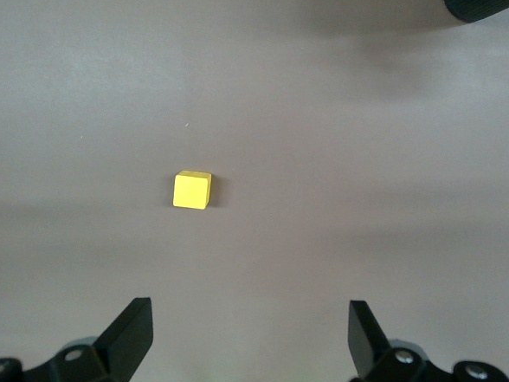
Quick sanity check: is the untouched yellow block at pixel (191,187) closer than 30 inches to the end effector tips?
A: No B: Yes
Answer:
B
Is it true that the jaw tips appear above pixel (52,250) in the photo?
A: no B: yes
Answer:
A
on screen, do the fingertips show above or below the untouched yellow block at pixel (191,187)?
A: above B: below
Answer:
B
